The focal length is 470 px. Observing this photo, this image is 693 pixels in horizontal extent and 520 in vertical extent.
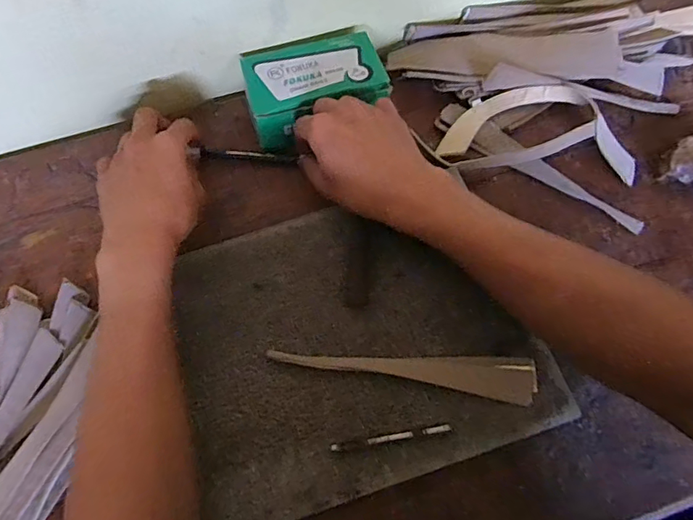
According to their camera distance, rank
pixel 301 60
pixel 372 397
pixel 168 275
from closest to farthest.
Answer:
pixel 168 275
pixel 372 397
pixel 301 60

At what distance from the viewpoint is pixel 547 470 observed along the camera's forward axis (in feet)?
1.211

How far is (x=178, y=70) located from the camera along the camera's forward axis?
414 millimetres

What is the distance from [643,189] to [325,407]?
34.8 cm

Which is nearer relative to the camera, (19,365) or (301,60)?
(19,365)

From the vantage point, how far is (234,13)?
1.257 feet

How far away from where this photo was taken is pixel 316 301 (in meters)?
0.377

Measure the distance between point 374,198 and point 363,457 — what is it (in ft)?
0.607

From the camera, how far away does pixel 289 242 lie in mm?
390

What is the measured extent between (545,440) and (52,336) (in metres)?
0.389

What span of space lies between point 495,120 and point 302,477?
1.158 feet

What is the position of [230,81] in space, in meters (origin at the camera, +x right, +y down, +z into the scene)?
(-0.111, -0.170, 0.439)

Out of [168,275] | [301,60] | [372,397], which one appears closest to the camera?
[168,275]

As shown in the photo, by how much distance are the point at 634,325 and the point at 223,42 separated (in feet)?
1.239

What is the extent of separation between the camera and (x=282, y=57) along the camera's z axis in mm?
416

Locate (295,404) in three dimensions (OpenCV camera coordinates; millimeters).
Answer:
(-39, 108, 349)

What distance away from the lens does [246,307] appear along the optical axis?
1.203ft

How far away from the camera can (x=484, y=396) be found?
360mm

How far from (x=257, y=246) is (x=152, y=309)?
0.112 m

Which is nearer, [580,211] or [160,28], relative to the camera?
[160,28]

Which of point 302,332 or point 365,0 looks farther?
point 365,0

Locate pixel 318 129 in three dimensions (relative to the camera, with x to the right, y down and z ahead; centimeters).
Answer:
(-2.1, -9.7, 34.8)

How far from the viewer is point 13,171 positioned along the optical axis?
41.6 cm
